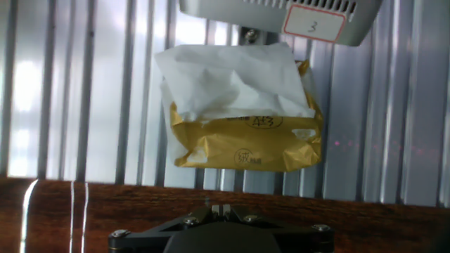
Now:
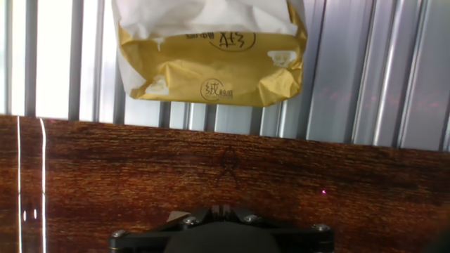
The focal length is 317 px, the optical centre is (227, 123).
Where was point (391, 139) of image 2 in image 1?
[396, 197]
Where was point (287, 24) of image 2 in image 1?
[307, 109]
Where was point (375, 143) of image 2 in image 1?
[382, 201]
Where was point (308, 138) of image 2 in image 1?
[325, 198]
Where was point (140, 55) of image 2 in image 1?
[186, 132]
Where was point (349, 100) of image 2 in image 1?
[357, 163]
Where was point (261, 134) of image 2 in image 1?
[284, 194]
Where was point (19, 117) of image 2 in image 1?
[72, 182]
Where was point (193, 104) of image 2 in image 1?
[223, 168]
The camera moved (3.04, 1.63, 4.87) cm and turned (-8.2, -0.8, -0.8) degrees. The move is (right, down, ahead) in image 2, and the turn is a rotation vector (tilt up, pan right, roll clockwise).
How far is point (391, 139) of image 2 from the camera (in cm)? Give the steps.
Match in image 1: (396, 197)
Lens distortion: small
Corrected for the turn = (396, 197) rotated by (8.2, 0.8, 0.8) degrees = (397, 153)
Disparity in y = 153 - 139 = 14 px
Pixels from centre = 153 - 123 = 30 px
Depth = (focal length * move down - pixels from centre * move ahead) / disparity = (317 * 1.63 - 30 * 4.87) / 14 = (516.71 - 146.1) / 14 = 370.61 / 14 = 26.5 cm
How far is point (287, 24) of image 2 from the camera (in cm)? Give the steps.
Match in image 1: (307, 109)
Lens distortion: small
Corrected for the turn = (307, 109) rotated by (8.2, 0.8, 0.8) degrees = (314, 64)
Disparity in y = 64 - 24 = 40 px
Pixels from centre = 64 - 123 = -59 px
Depth = (focal length * move down - pixels from centre * move ahead) / disparity = (317 * 1.63 - (-59) * 4.87) / 40 = (516.71 - (-287.33)) / 40 = 804.04 / 40 = 20.1 cm
